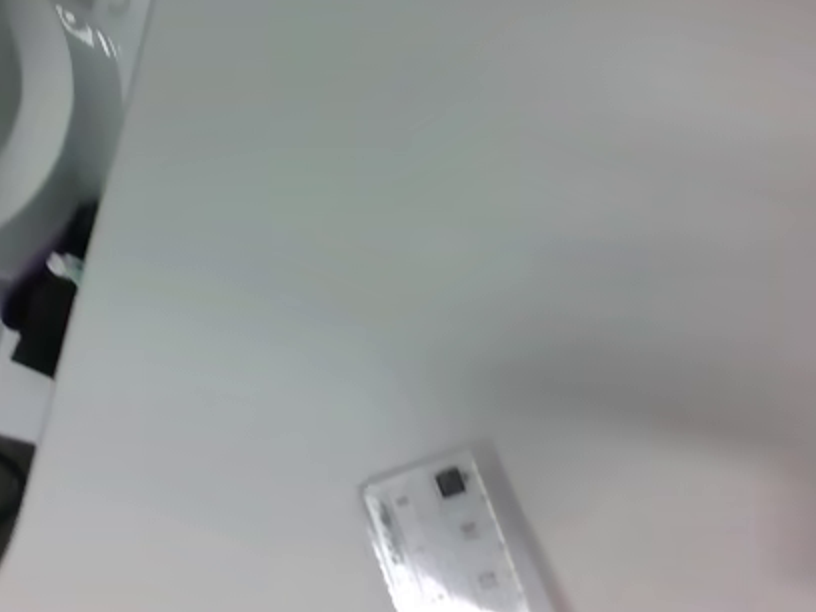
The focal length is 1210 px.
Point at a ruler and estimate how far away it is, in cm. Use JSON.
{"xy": [473, 563], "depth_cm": 24.6}
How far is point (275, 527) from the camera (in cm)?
25.6
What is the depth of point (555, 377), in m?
0.25
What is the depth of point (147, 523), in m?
0.26
